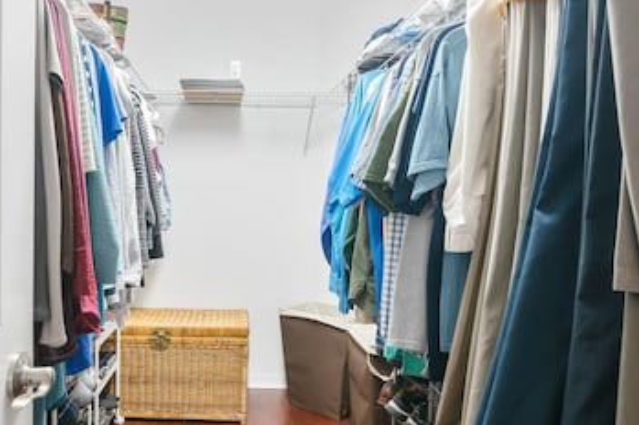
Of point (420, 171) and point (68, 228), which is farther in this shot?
point (420, 171)

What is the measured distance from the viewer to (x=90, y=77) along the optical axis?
142cm

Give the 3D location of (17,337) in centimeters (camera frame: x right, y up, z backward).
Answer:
(-41, -17, -70)

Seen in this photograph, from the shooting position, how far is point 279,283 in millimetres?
3336

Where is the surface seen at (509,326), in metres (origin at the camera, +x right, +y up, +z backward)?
(0.26, -0.16, -0.83)

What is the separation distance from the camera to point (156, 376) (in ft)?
8.82

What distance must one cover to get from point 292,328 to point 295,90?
1.38 meters

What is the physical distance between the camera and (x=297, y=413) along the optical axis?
297 centimetres

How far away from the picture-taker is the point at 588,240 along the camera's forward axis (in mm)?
760

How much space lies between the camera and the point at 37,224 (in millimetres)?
1028

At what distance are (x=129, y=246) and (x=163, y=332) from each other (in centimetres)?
110

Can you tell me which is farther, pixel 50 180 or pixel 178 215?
pixel 178 215

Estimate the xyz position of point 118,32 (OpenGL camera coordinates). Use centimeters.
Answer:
(-89, 80, -239)

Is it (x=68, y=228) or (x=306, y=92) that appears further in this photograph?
(x=306, y=92)

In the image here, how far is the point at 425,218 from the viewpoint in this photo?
146 cm

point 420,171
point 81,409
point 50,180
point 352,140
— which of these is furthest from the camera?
point 352,140

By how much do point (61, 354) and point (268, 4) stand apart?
2.68 meters

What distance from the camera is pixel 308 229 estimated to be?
3366mm

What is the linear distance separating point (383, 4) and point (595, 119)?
2.61 meters

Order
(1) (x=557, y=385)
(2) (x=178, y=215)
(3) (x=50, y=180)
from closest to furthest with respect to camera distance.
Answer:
(1) (x=557, y=385), (3) (x=50, y=180), (2) (x=178, y=215)

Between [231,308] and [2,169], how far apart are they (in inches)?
107

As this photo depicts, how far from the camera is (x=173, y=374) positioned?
2.70m

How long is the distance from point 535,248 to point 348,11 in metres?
2.73
